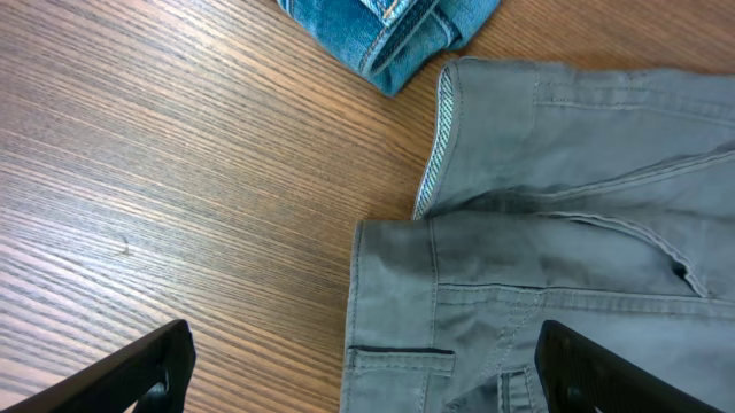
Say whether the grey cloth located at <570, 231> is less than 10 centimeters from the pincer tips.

no

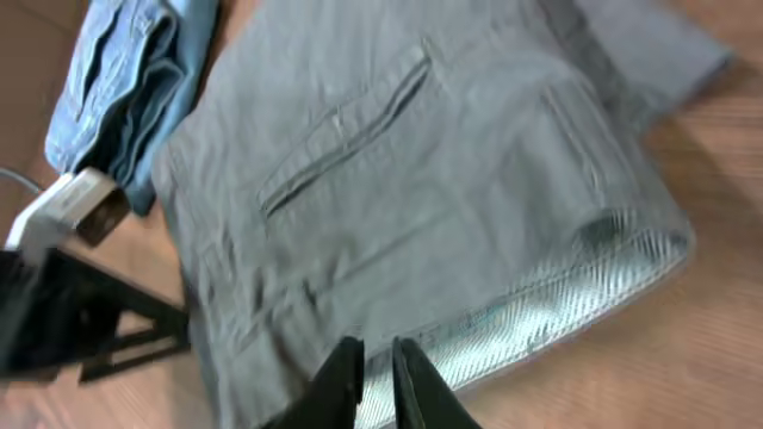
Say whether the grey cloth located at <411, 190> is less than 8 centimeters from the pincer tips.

no

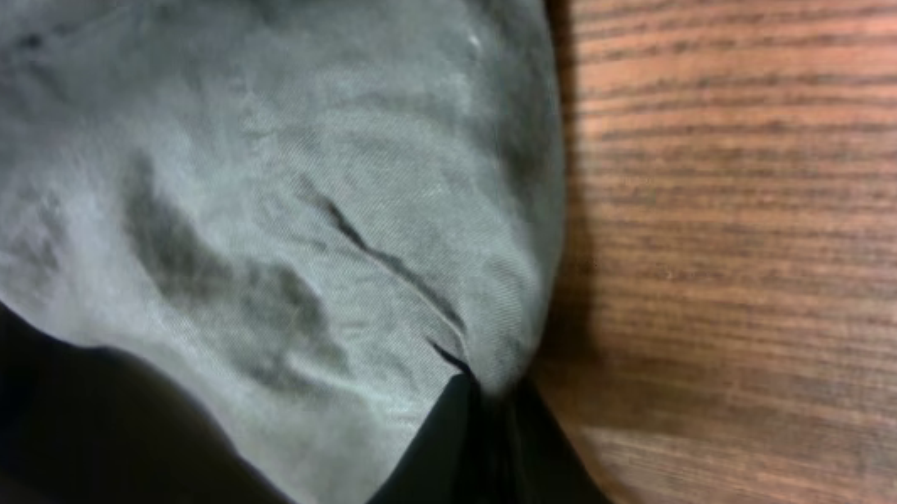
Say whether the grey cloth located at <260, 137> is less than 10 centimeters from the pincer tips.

yes

